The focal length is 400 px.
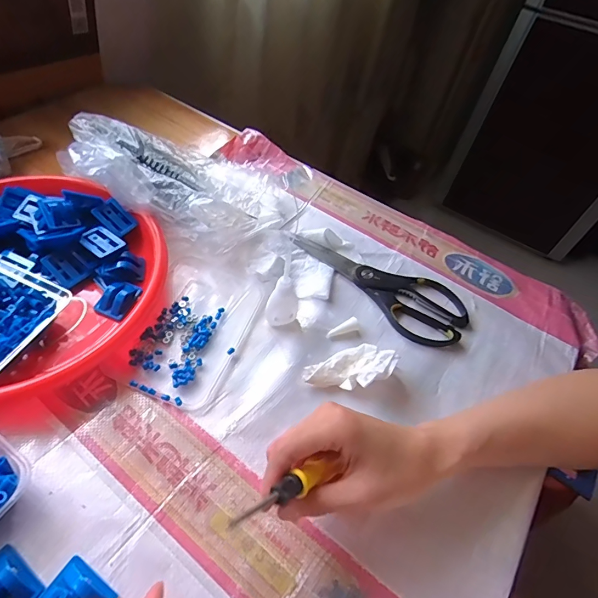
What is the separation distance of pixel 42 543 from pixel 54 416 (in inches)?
3.90

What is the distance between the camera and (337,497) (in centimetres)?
28.0

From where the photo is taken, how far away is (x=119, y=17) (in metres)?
0.745

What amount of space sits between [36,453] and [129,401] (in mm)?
82

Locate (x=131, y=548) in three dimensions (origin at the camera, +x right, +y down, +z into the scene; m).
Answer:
(-0.126, 0.187, 0.302)

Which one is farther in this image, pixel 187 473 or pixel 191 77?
pixel 191 77

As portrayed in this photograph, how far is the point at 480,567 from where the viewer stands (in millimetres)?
331

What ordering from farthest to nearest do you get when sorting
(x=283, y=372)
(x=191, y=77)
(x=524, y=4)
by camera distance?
(x=524, y=4)
(x=191, y=77)
(x=283, y=372)

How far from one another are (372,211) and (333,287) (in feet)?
0.551

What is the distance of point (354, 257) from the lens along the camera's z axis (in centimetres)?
51.5

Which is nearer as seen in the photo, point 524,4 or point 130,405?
point 130,405

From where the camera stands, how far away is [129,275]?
429 millimetres

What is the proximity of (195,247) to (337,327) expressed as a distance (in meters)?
0.197

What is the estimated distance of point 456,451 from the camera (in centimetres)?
31.6

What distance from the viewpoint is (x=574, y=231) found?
2251 millimetres

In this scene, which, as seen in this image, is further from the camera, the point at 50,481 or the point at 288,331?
the point at 288,331

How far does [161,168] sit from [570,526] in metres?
1.204

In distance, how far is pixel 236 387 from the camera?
0.388 metres

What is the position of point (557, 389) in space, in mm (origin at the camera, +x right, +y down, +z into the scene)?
(235, 82, 390)

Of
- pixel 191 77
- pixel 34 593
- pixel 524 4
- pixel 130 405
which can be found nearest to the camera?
pixel 34 593

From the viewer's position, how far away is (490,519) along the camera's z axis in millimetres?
351

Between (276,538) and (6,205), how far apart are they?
463mm

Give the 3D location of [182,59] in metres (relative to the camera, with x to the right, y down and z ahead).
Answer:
(-0.277, -0.571, 0.915)
